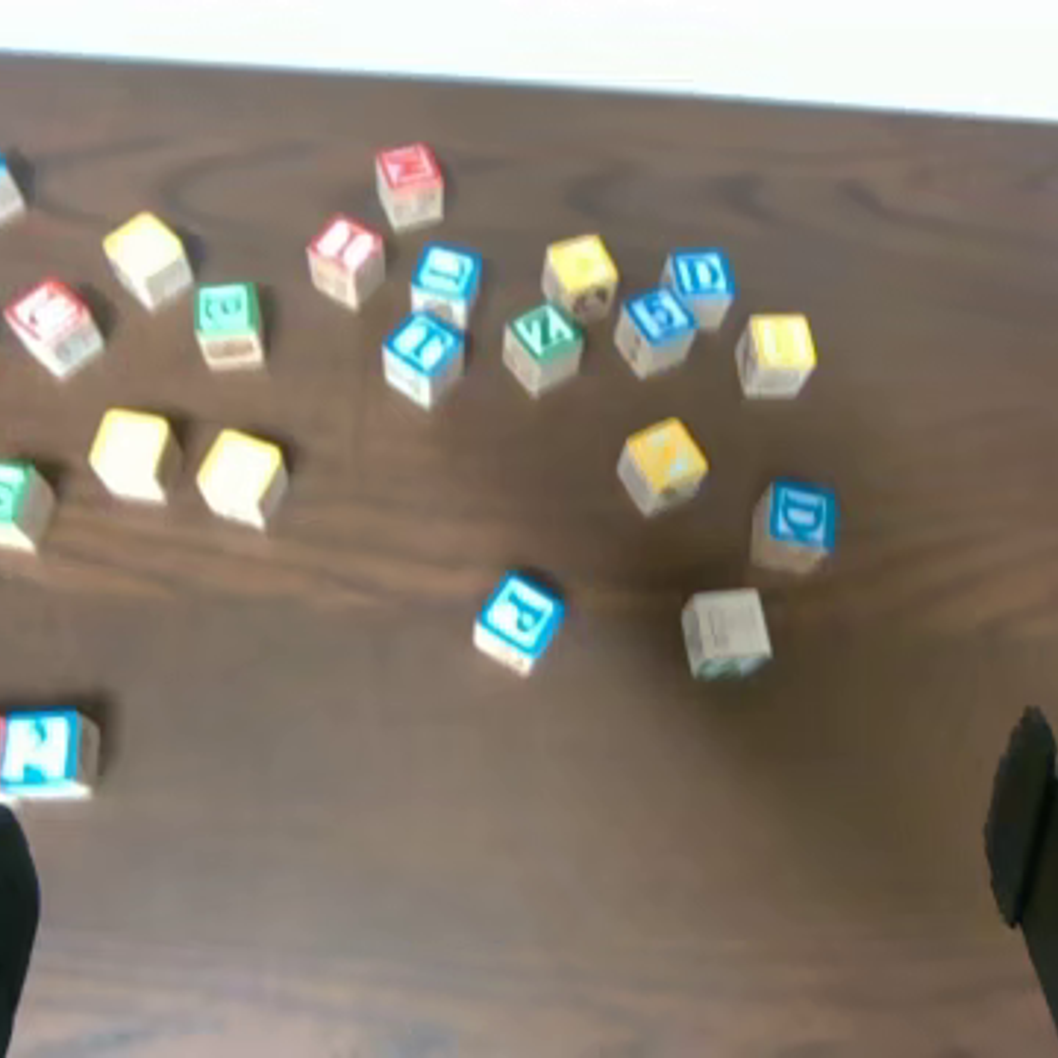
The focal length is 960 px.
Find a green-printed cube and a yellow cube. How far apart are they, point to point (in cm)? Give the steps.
Green-printed cube: pixel (227, 321), depth ≈ 47.8 cm
Yellow cube: pixel (242, 471), depth ≈ 44.4 cm
Gap across the image ≈ 7.9 cm
Depth gap = 47.8 - 44.4 = 3.4 cm
Distance = √(gap across the image² + depth gap²) = √(7.9² + 3.4²) = 8.6 cm
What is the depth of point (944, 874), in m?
0.420
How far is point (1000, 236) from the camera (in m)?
0.573
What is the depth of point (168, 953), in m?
0.388
